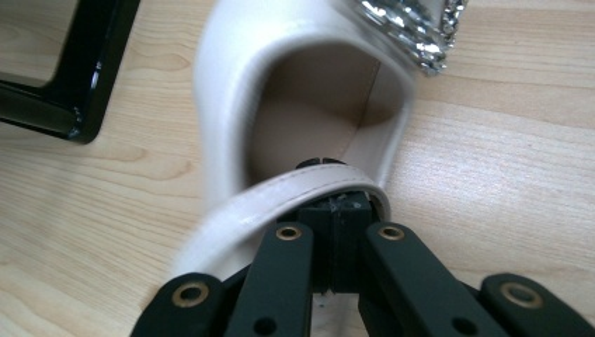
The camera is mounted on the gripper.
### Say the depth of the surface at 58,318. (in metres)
0.182 m

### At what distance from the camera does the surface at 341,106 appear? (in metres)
0.135 m

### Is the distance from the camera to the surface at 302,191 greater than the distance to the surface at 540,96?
no

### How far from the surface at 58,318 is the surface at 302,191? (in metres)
0.194 m

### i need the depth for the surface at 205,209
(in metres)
0.162 m

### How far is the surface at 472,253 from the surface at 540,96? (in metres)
0.070 m

